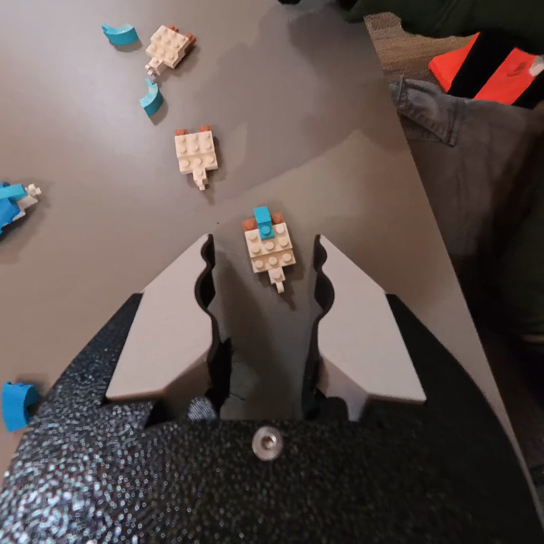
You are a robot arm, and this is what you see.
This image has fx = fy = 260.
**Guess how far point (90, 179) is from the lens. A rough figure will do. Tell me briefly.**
17 cm.

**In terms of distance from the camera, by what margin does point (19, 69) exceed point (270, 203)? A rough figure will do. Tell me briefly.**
Estimated 3 cm.

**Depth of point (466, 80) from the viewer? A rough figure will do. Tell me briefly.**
The camera is 37 cm from point (466, 80).

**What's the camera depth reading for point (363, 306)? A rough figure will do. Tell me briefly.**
Depth: 9 cm.

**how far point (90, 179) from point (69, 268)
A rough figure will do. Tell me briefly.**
Looks like 6 cm.

